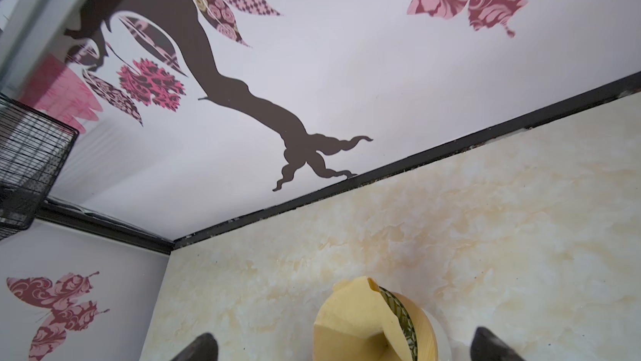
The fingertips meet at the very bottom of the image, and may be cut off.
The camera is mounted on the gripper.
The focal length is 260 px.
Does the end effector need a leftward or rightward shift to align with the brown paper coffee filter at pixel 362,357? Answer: right
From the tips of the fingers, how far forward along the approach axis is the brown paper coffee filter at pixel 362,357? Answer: roughly 10.2 centimetres
